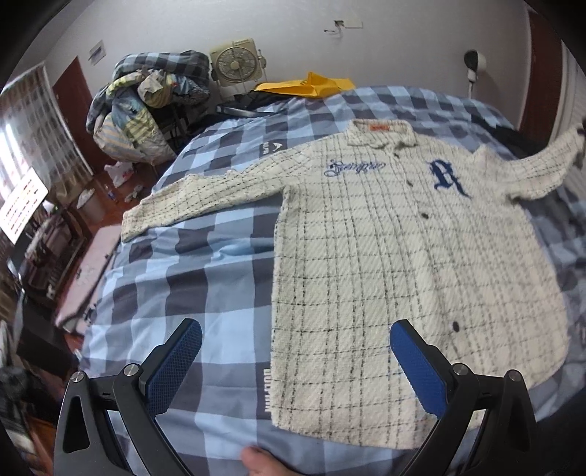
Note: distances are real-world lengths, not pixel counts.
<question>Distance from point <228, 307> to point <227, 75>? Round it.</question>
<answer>Looks like 193cm.</answer>
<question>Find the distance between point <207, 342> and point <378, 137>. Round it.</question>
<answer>Around 61cm.</answer>
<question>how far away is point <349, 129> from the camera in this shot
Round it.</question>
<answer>55cm.</answer>
